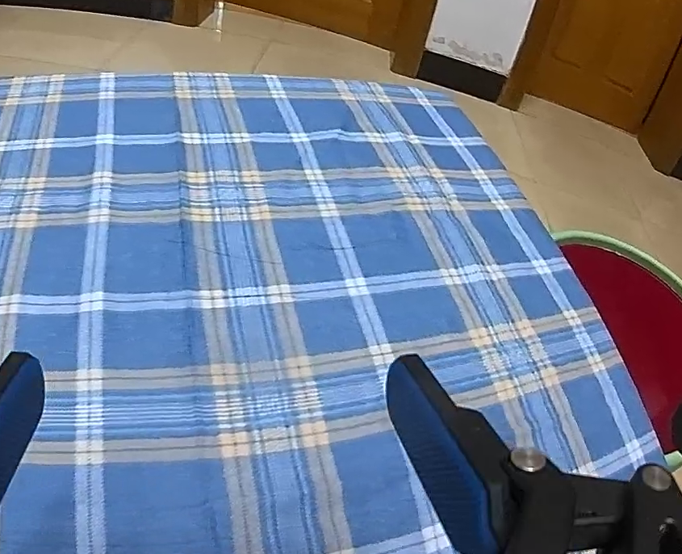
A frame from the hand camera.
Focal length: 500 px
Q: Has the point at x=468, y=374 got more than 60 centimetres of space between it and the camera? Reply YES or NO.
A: NO
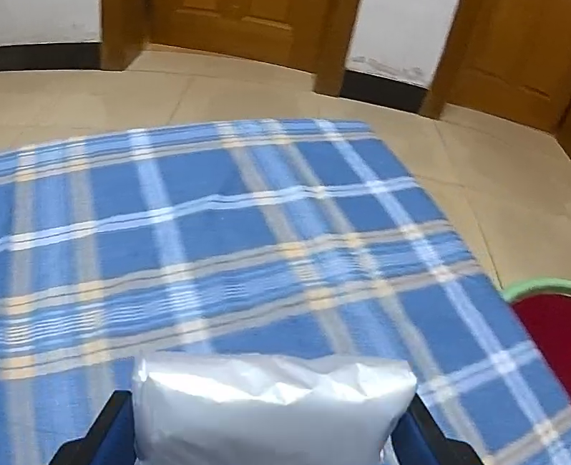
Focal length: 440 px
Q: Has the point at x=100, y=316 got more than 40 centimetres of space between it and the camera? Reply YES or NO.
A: NO
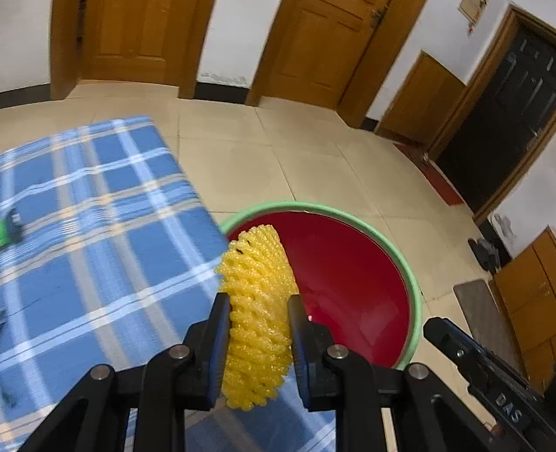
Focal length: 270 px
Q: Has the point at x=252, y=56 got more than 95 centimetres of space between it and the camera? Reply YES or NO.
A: YES
